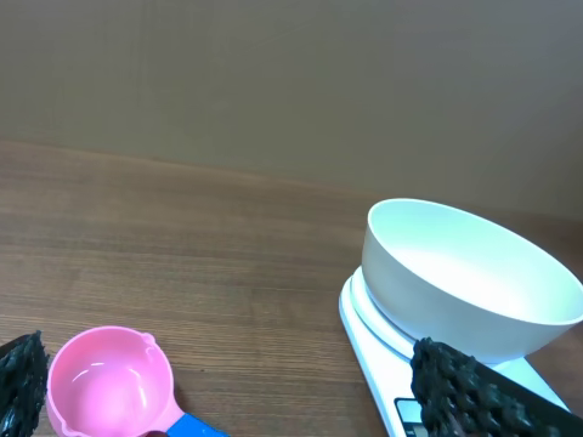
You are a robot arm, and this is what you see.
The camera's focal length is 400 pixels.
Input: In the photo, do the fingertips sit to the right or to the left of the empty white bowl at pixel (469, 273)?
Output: left
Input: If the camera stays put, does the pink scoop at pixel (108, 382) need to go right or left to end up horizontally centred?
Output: right
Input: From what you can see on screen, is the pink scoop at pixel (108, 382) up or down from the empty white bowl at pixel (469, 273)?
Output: down
